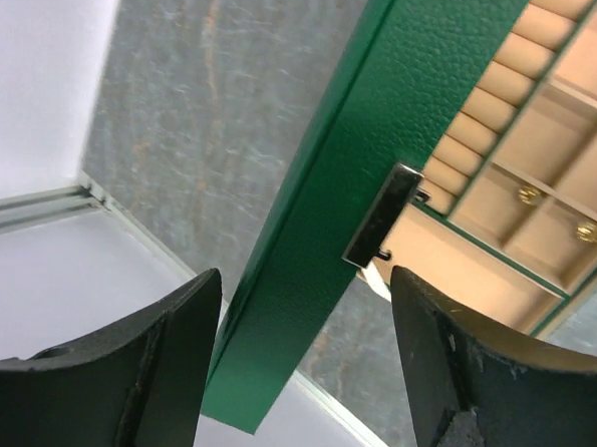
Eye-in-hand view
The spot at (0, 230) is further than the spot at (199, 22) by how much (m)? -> 0.094m
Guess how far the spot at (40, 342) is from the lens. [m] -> 0.392m
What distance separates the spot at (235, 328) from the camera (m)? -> 0.136m
